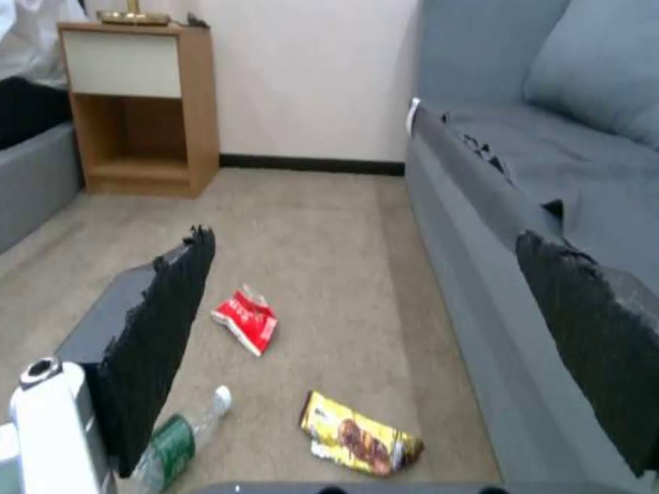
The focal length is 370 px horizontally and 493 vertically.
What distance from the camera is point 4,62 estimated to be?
1.02 m

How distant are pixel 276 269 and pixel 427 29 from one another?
890 millimetres

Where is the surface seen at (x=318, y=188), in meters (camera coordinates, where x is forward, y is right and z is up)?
(1.495, -0.042, 0.177)

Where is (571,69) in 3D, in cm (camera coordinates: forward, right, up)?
(104.5, 70.4, 38.7)

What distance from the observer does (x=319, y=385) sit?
706 millimetres

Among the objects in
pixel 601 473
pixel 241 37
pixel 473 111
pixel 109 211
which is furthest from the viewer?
pixel 241 37

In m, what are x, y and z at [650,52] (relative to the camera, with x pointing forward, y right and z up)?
(0.814, 0.730, 0.332)

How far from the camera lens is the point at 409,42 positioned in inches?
58.51

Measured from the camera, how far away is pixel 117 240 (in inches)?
43.56

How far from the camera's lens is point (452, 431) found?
63.3 cm

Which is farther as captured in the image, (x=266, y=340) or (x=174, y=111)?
(x=174, y=111)

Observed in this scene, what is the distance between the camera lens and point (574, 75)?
1.03 meters

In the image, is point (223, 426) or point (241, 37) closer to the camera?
point (223, 426)

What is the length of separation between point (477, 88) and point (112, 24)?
4.167ft

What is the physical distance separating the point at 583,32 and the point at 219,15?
1285mm

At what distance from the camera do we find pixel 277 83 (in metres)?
1.56

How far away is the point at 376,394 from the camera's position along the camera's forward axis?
690 millimetres

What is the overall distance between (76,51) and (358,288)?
110.0 centimetres

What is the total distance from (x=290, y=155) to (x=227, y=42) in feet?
1.41

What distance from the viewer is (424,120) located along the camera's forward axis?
108.2cm

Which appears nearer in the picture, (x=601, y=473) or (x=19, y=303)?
(x=601, y=473)

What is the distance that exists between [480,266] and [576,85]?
69.6 cm

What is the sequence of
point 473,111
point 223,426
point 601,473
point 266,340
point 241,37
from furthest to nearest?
point 241,37
point 473,111
point 266,340
point 223,426
point 601,473
